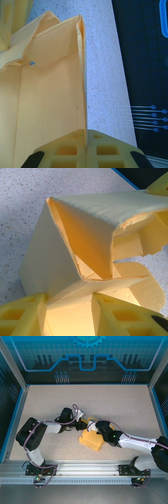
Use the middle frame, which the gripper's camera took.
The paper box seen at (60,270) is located thirty millimetres from the end effector's fingertips.
